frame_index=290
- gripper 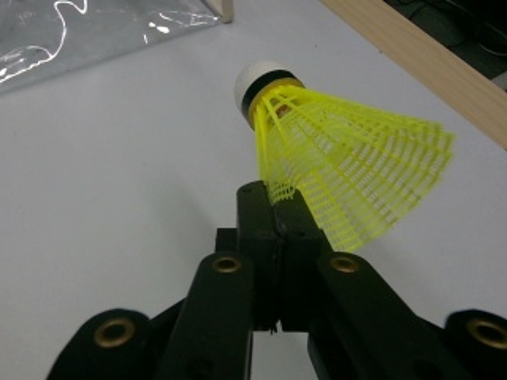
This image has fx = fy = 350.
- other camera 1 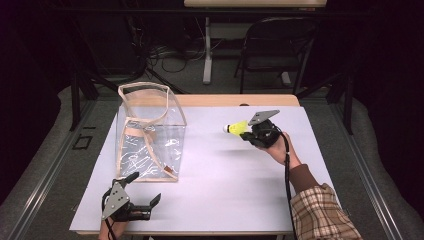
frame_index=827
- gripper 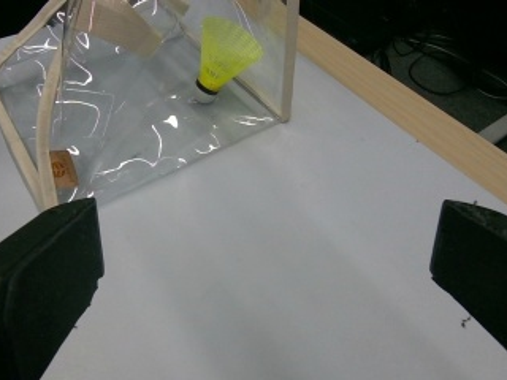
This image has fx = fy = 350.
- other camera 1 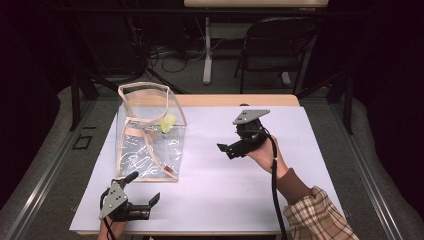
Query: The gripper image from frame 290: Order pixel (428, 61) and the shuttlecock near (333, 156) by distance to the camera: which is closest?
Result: shuttlecock near (333, 156)
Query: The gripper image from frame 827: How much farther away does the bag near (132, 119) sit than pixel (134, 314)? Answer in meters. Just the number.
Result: 0.111
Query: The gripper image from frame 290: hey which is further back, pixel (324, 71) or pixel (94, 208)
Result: pixel (324, 71)
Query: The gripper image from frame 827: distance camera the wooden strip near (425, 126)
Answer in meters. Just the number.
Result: 0.415
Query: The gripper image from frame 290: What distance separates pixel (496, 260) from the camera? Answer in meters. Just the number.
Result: 0.224
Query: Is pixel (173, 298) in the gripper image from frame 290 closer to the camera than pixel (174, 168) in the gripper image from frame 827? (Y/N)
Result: Y
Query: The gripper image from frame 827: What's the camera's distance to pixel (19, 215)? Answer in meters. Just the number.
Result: 0.273
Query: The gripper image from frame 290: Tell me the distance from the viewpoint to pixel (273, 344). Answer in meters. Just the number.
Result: 0.181
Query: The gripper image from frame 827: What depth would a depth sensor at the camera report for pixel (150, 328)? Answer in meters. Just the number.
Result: 0.234
